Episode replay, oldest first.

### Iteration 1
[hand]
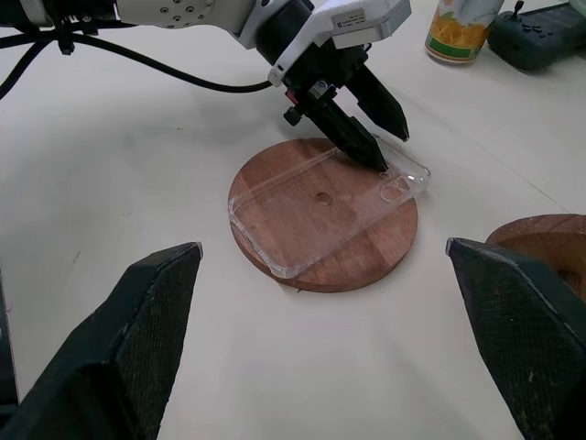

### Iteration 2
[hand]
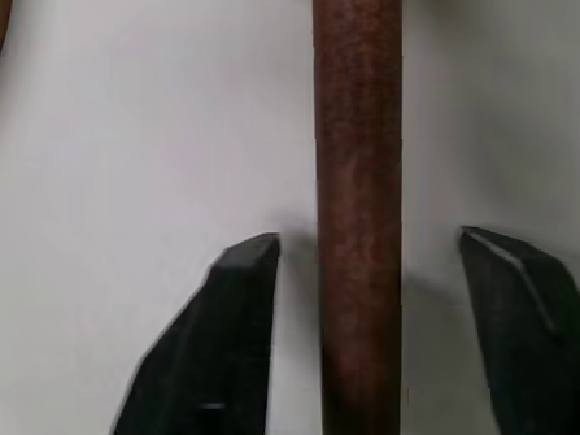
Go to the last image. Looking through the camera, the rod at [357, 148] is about 7.6 centimeters away.
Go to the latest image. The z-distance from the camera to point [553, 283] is 7.2 centimeters.

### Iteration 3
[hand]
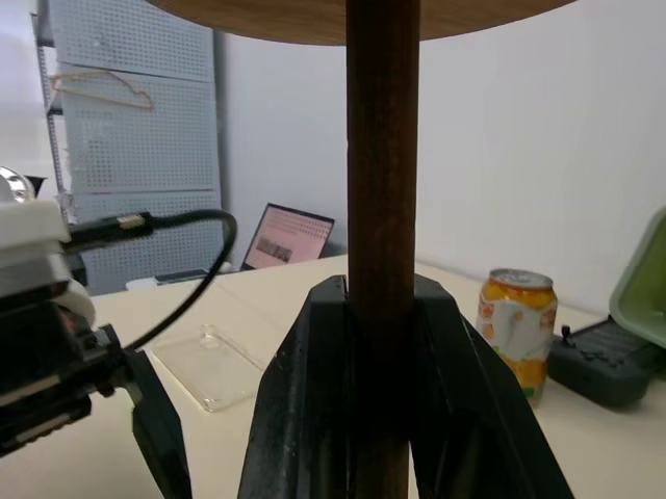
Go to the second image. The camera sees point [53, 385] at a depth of 13.6 centimeters.
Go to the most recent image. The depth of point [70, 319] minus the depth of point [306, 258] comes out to -92.1 centimeters.
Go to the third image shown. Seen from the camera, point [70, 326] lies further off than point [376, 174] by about 7.5 centimeters.
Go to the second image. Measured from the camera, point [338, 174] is 7.7 centimeters away.
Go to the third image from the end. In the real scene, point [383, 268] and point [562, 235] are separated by 10.1 centimeters, point to point.
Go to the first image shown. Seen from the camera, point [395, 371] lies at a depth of 21.4 centimeters.
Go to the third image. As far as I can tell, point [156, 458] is 15.7 centimeters from the camera.
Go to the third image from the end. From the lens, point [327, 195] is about 28.1 centimeters away.
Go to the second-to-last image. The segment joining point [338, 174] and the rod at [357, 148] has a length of 0.5 centimeters.
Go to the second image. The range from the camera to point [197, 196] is 12.3 centimeters.
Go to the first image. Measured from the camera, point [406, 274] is 25.5 centimeters away.
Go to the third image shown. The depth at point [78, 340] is 14.9 centimeters.
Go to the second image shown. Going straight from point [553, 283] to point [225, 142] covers 7.7 centimeters.
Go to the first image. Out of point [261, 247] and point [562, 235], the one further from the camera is point [261, 247].
